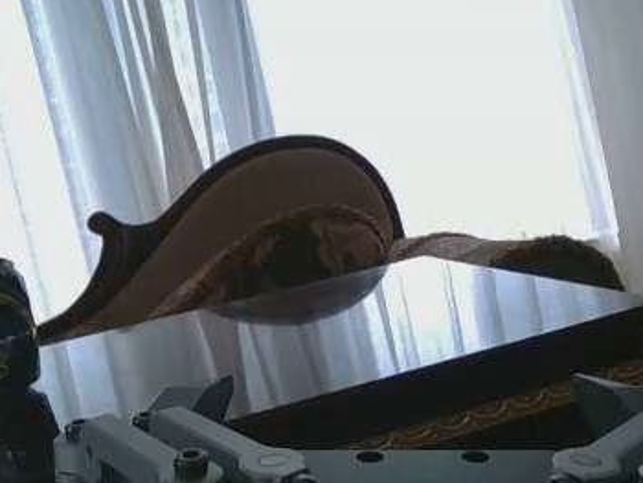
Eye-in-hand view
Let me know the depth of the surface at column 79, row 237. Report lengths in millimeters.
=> About 2491 millimeters.
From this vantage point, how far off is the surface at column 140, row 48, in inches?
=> About 99.2 inches.
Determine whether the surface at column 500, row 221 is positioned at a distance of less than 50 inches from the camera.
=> No.
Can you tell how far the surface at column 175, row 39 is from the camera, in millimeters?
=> About 2548 millimeters.
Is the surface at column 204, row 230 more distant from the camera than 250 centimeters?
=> No.
